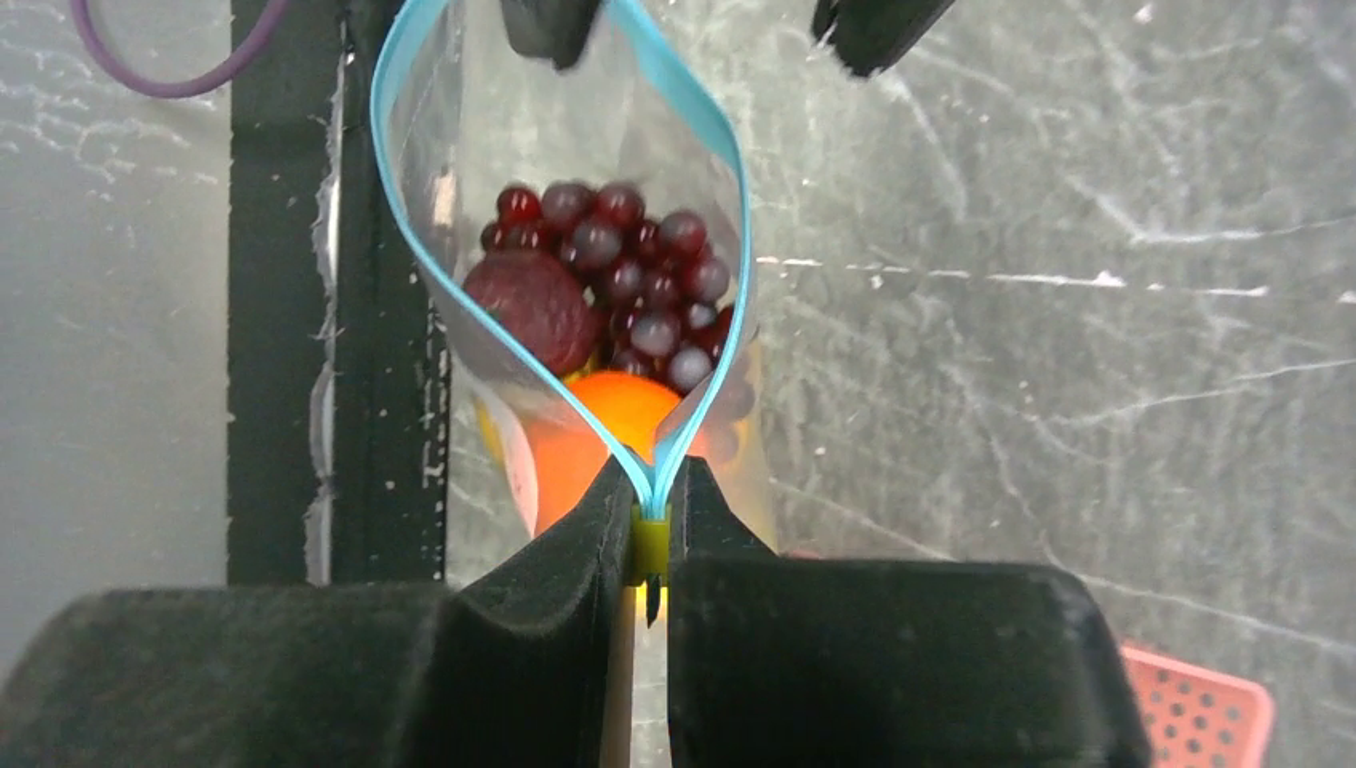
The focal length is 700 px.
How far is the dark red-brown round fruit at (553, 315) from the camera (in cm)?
25.7
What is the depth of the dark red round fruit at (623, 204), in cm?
26.9
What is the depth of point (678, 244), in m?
0.27
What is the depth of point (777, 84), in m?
0.42
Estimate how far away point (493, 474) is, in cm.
40.5
